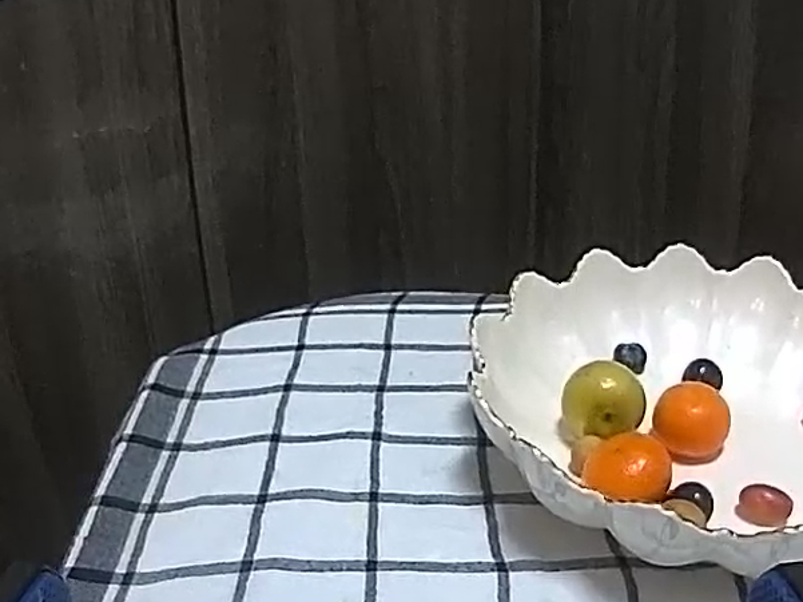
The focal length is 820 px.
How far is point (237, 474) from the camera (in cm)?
45.2
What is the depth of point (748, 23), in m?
0.695
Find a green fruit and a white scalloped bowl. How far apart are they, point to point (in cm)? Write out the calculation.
Green fruit: at (600, 399), depth ≈ 44.0 cm
White scalloped bowl: at (786, 345), depth ≈ 50.7 cm
Difference in the image plane ≈ 14.9 cm
Depth difference = 50.7 − 44.0 = 6.7 cm
Straight-line distance = √(difference in the image plane² + depth difference²) = √(14.9² + 6.7²) = 16.3 cm
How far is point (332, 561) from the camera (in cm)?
39.3
